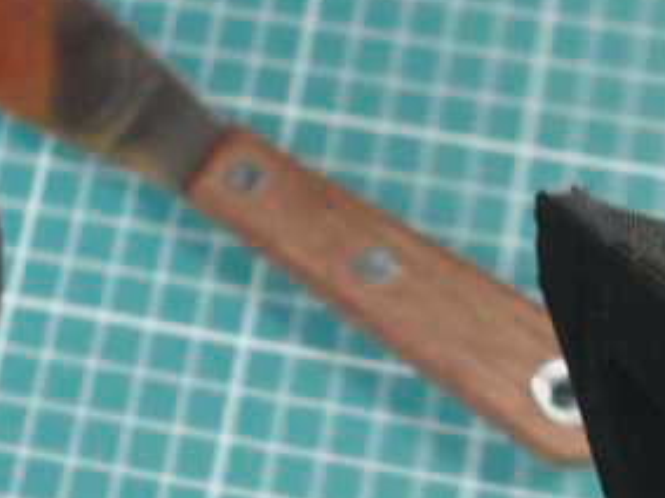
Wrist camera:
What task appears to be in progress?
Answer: A gripper appears to be positioned to pick up or set down a tool by its handle.
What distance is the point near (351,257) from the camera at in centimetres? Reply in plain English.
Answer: It's 30 cm away.
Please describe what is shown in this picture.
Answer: A flat-bladed tool with a riveted wooden handle lies on a teal mat marked with a white grid, with a black gripper finger at the right edge.
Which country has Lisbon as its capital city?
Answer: Lisbon is the capital city of Portugal.
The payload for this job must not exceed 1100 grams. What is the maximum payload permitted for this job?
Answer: 1100 grams.
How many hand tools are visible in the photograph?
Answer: There is one hand tool visible.
